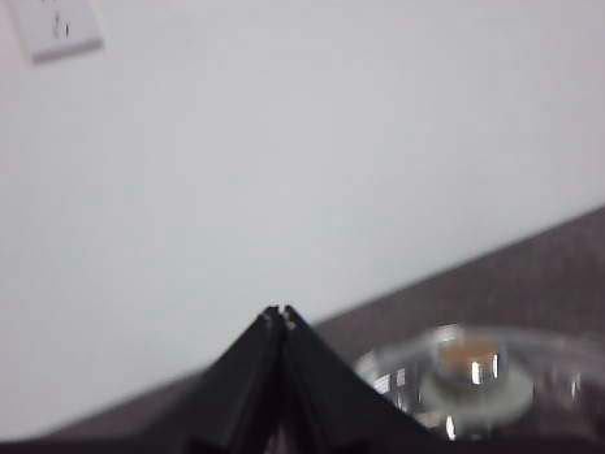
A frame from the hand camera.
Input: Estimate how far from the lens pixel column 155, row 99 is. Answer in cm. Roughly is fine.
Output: 73 cm
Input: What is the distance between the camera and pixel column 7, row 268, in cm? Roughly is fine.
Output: 72 cm
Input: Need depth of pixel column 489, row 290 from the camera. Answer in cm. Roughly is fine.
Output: 85 cm
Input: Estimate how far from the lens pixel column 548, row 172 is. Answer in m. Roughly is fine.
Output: 0.97 m
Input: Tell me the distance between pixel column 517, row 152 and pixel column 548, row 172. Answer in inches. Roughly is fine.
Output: 3 in
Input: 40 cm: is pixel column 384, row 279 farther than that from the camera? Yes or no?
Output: yes
